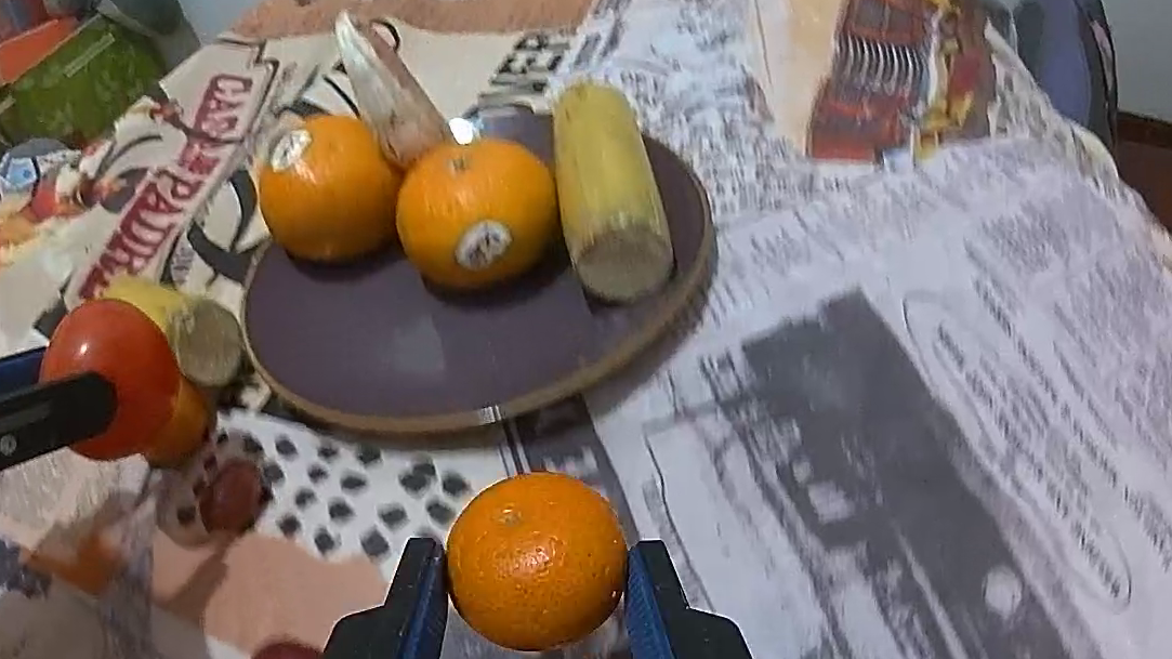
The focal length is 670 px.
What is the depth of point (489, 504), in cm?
12.0
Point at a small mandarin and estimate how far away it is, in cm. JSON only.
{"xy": [537, 561], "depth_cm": 11.0}
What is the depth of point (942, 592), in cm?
15.6
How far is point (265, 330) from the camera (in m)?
0.254
